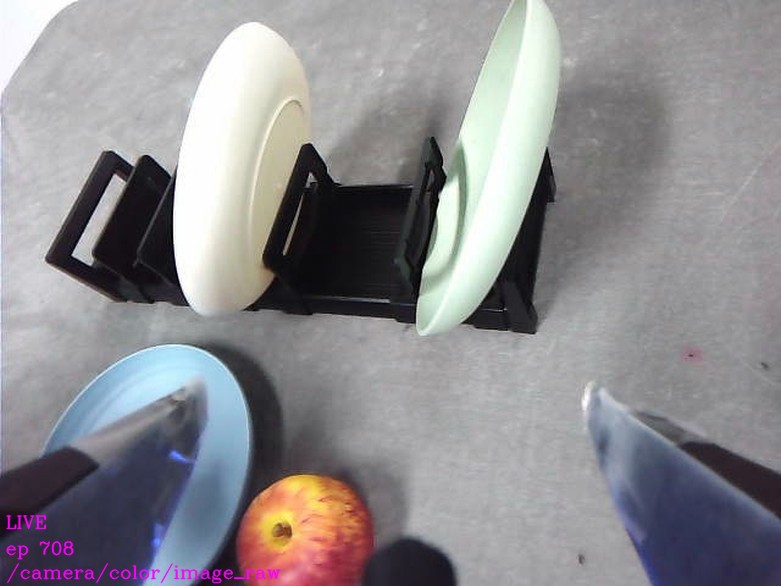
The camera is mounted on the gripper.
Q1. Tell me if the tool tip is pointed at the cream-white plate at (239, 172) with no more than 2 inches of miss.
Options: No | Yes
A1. No

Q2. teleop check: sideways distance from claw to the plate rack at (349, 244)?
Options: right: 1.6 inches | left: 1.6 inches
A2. left: 1.6 inches

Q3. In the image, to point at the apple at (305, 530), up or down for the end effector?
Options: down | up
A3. down

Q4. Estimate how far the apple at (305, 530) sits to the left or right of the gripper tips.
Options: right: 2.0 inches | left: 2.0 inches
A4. left: 2.0 inches

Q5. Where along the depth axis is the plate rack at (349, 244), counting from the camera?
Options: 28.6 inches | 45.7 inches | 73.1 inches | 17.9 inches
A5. 17.9 inches

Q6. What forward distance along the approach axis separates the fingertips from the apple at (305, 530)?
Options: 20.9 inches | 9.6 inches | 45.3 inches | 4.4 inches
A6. 4.4 inches

